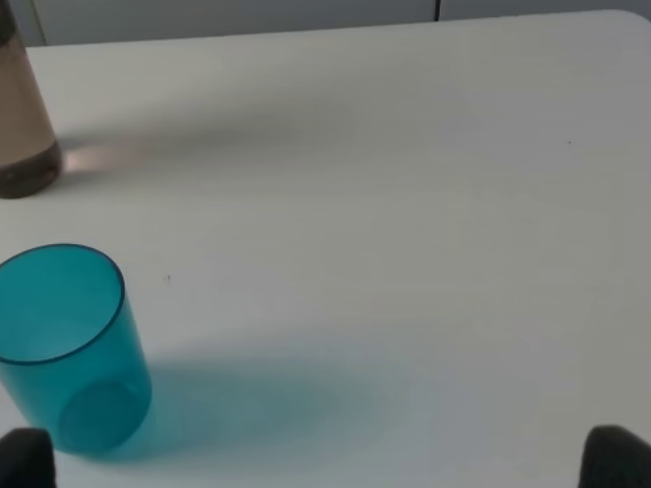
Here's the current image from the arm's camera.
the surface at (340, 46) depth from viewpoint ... 27 in
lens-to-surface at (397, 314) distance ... 18 in
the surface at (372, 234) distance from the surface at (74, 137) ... 10 in
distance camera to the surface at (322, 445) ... 16 in
